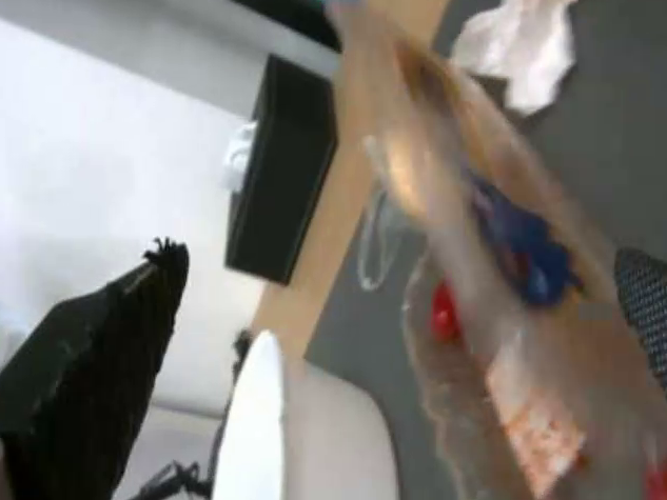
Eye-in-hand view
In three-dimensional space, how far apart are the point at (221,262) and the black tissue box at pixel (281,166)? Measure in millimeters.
290 millimeters
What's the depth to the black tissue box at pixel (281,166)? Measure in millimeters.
680 millimeters
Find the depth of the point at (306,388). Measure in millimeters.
350 millimeters
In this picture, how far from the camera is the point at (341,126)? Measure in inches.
25.9 inches
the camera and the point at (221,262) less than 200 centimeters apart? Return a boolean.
true
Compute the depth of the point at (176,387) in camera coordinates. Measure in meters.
1.092 meters
